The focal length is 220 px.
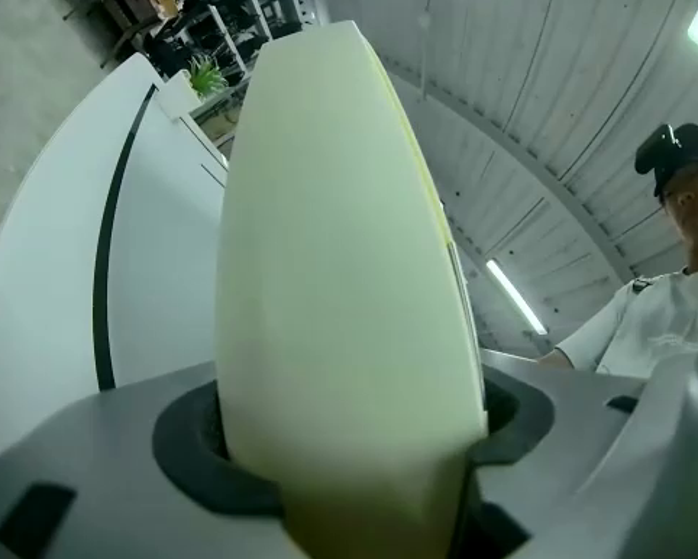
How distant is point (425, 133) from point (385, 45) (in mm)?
1427

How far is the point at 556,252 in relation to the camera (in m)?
1.878

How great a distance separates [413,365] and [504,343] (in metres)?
5.627

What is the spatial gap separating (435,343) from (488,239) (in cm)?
358.9

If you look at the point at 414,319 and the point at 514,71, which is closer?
the point at 414,319

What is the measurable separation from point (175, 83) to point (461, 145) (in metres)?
3.019

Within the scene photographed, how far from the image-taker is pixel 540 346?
2879mm

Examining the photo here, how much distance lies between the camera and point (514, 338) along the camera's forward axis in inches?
146.69

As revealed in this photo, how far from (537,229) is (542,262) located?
0.484m

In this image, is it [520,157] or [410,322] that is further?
[520,157]

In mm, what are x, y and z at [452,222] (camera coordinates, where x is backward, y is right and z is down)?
(-3598, 1872, -992)

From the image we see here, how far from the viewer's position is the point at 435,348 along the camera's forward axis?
76 millimetres

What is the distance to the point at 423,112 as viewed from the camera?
239.2cm

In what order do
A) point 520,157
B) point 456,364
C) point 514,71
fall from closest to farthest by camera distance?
point 456,364 → point 514,71 → point 520,157

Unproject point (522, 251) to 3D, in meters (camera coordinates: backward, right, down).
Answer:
(-2.407, 2.280, -0.298)

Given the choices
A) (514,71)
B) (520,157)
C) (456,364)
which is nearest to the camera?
(456,364)

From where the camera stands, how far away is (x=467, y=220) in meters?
3.165

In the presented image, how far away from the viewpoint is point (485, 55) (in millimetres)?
1110

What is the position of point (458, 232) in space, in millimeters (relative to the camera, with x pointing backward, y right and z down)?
(-3561, 1950, -796)

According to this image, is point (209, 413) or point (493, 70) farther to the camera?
point (493, 70)

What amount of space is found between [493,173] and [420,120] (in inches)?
53.41

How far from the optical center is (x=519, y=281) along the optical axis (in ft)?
9.168

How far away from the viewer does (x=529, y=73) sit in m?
0.934
